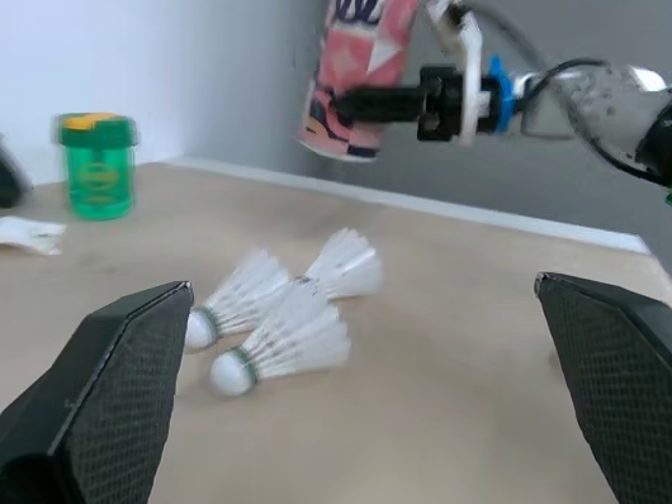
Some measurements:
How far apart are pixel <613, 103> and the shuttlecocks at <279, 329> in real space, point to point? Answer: 29.8 cm
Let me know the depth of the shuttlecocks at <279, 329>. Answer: 30.0 cm
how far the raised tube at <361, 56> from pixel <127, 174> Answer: 29.4 cm
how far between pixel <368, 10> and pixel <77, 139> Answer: 31.5 cm
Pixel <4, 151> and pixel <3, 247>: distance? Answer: 18.5 cm
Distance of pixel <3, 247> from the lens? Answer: 44.4 cm
